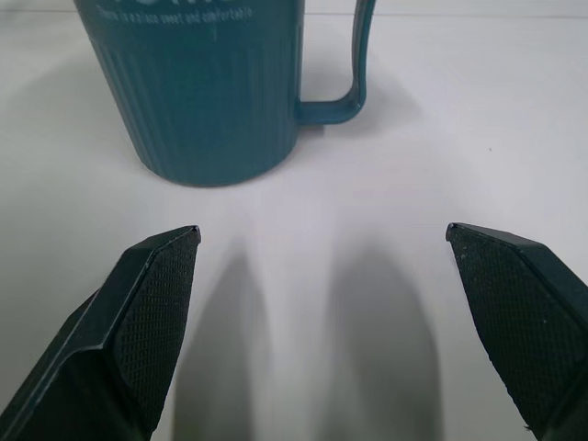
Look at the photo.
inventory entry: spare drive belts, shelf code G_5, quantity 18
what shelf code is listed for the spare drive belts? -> the shelf code is G_5.
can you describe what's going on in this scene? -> a teal ribbed cup with a handle and some pale lettering stands on a plain white surface, with its top cut off by the frame. two black gripper fingers reach in from the lower left and lower right, and soft shadows fall on the surface between them.
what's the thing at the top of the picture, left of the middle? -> it's a mug with a handle on its right side.
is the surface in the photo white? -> yes, the surface is white.
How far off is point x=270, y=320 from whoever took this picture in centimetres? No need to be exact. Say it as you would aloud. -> eleven centimetres
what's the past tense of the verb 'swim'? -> swam
